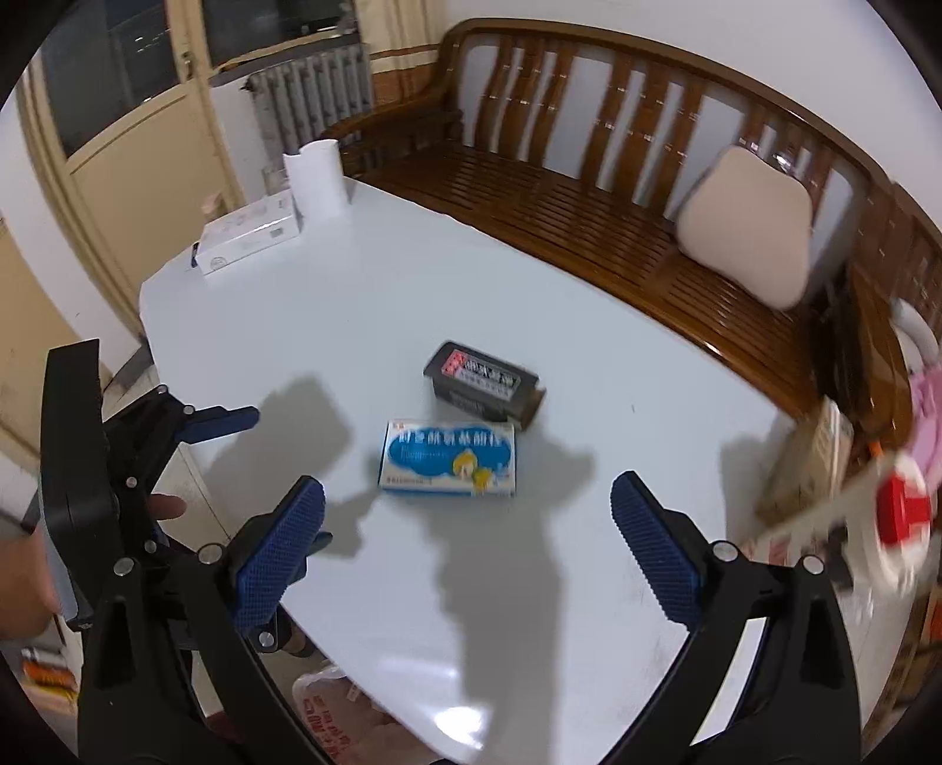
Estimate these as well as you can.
> Is the grey box located at (483, 382) over 35 millimetres wide?
yes
> What camera-frame translation would place the grey box located at (483, 382) exactly where the blue box located at (451, 459) is (left/right, up/down, forward/back)? Use millimetres. Roughly is fine. Count right and up and forward as positive.
[-27, -61, -36]
